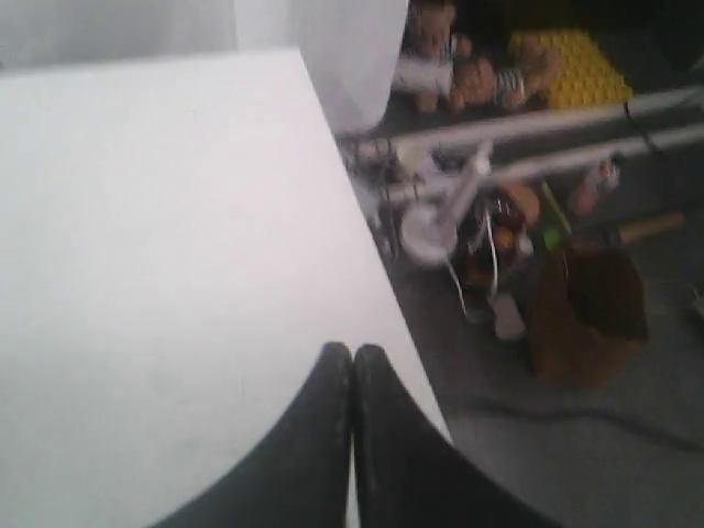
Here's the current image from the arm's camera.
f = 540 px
Pixel (517,328) sits 158 cm from the camera.
Pixel (272,276) appears at a camera distance of 47 cm.
Of pixel (482,306) and pixel (65,305), the lower depth value goes to pixel (65,305).
The picture puts pixel (129,119) at a depth of 52 cm.
The depth at pixel (548,312) is 147 cm.
Measured in 3D, the distance from pixel (65,305) to pixel (482,306) is 136 cm.
Measured from the camera, pixel (457,381) is 150 cm away.
